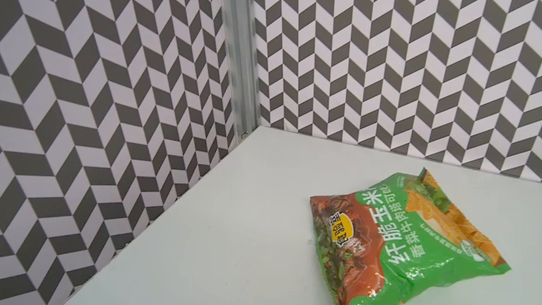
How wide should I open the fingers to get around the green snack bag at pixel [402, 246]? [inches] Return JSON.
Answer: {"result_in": 5.3}
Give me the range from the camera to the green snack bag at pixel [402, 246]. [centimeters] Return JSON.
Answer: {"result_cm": 26.5}
